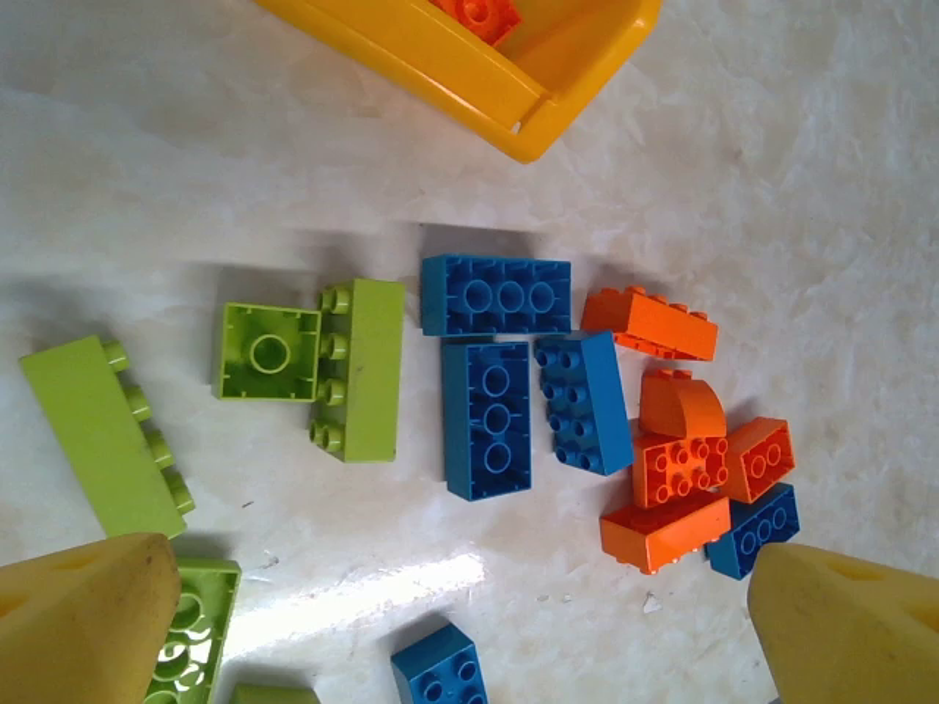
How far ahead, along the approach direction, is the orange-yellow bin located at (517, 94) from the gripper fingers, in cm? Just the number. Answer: 16.7
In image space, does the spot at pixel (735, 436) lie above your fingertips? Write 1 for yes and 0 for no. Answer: 1
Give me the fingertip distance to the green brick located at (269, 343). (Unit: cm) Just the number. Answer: 12.8
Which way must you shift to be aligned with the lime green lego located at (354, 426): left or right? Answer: left
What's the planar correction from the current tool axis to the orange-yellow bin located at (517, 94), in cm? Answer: right by 1.9, up by 6.6
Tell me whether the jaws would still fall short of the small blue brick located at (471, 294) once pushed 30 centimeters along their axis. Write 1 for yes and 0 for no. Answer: 0
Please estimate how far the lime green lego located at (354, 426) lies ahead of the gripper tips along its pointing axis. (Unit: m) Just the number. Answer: 0.098
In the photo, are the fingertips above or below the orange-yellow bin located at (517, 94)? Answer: below
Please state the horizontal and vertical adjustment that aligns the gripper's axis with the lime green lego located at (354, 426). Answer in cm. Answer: left by 3.8, down by 3.6
